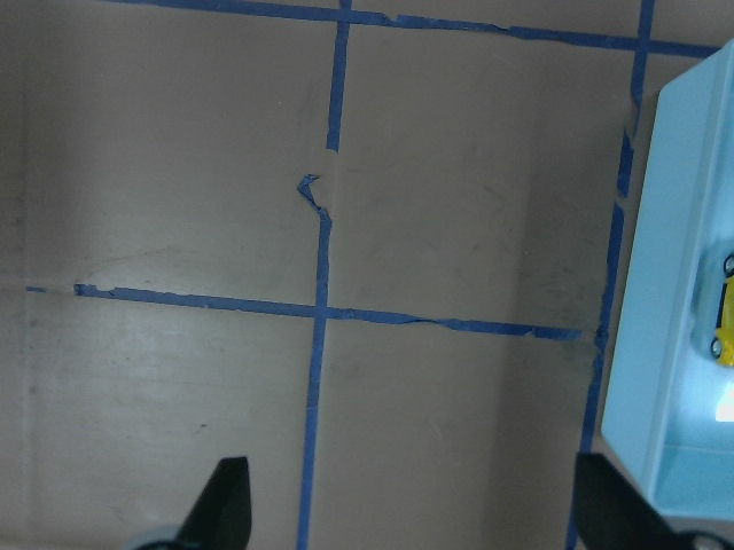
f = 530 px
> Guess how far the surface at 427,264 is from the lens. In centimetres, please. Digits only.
44.3
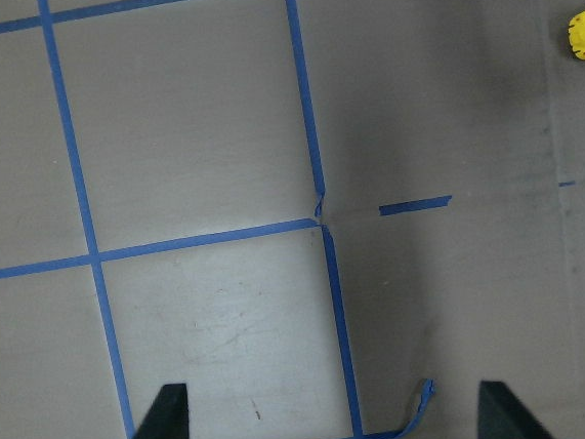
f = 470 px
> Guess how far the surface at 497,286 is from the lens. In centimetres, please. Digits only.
48.9
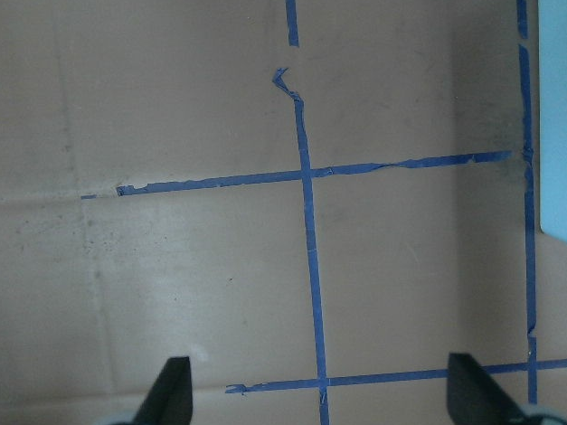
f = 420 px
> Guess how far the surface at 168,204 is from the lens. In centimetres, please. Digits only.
46.5
